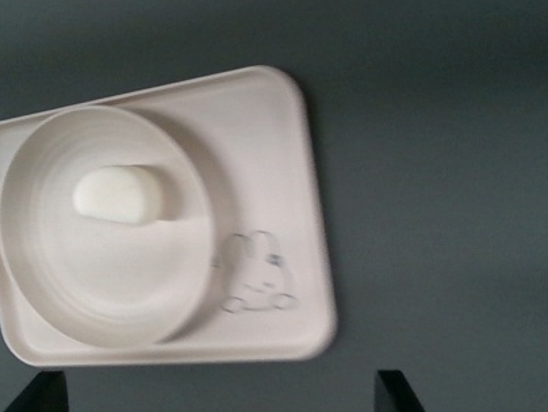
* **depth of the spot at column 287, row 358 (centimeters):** 39
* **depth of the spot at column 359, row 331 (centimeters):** 39
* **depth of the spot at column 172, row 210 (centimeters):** 41
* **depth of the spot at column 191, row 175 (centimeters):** 40
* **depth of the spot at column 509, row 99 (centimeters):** 34
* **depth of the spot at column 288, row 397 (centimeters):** 41
